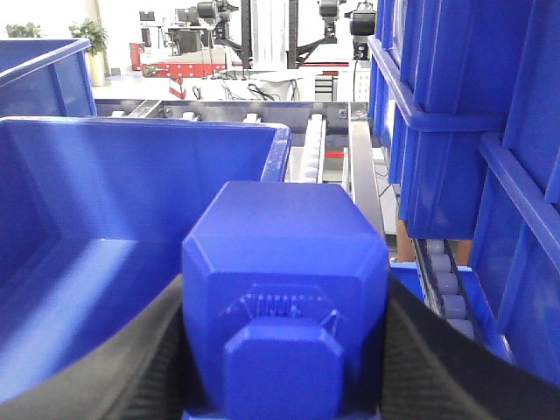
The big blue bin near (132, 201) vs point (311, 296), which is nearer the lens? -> That's point (311, 296).
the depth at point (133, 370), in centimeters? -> It's roughly 7.3 cm from the lens.
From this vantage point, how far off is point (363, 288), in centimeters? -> 8.4 cm from the camera.
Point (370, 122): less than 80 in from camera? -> Yep
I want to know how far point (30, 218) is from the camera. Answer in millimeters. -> 553 mm, roughly.
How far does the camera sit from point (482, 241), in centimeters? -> It's roughly 49.7 cm from the lens.
